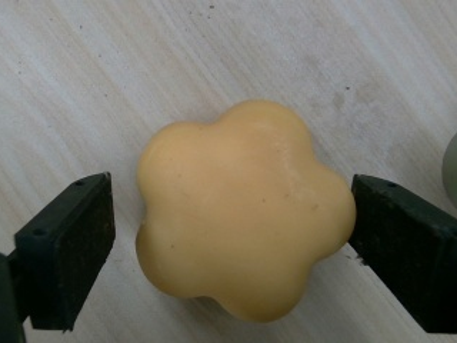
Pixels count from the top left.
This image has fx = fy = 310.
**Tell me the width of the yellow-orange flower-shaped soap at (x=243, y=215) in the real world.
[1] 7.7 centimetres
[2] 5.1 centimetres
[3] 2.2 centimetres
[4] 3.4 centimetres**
[2]

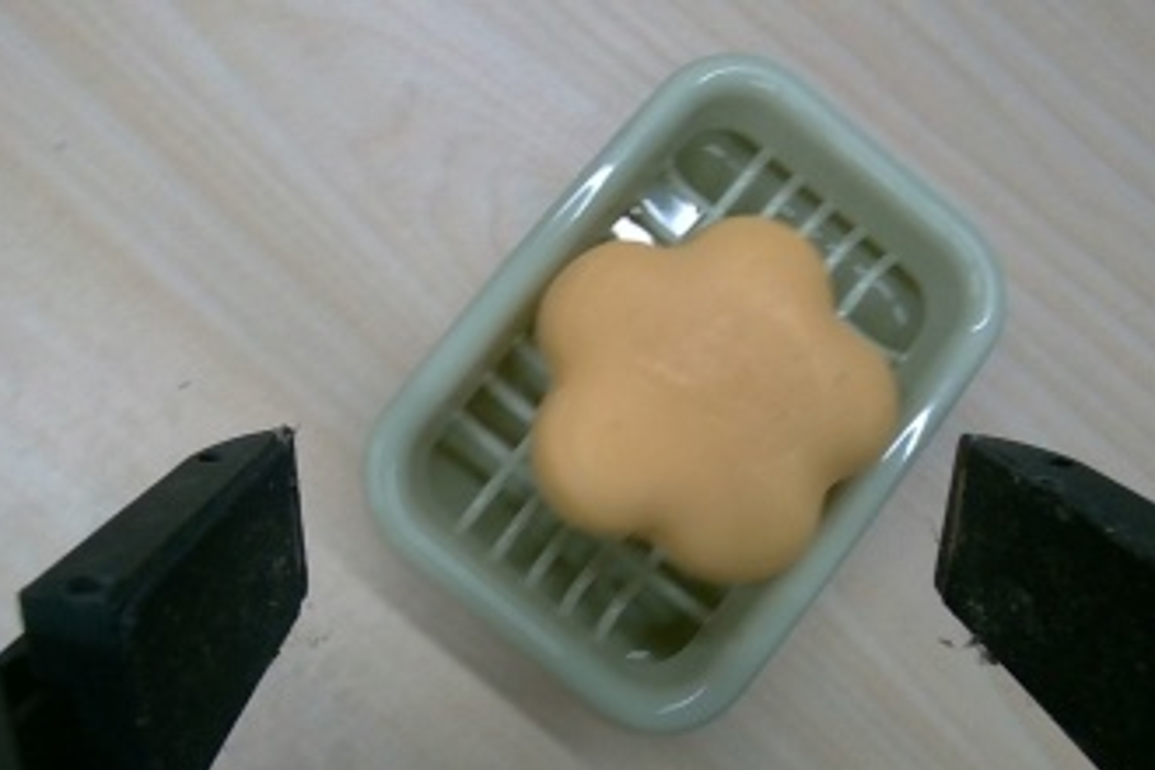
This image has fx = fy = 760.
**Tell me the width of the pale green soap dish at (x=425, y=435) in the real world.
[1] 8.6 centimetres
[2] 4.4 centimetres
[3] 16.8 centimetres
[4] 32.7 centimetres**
[1]

